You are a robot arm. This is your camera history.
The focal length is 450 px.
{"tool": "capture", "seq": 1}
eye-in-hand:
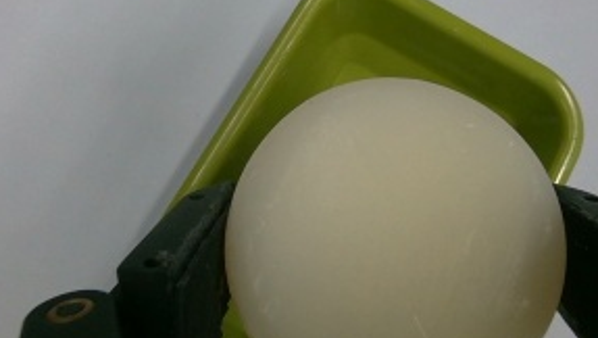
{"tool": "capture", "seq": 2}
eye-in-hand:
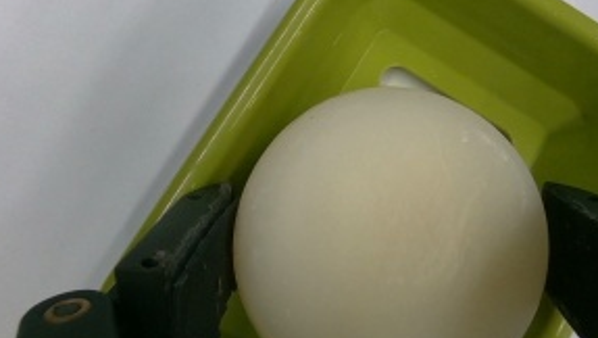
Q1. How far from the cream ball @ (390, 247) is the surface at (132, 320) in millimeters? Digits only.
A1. 41

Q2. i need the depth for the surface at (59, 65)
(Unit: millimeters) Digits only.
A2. 141

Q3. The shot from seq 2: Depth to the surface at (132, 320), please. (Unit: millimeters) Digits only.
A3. 68

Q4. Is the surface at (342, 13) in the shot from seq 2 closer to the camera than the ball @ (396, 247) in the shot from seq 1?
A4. No.

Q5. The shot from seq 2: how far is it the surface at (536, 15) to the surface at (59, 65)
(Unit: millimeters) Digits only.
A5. 133

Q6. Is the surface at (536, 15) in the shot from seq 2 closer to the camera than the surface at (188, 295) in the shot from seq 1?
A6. No.

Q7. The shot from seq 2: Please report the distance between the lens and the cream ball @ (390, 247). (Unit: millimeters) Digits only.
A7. 74

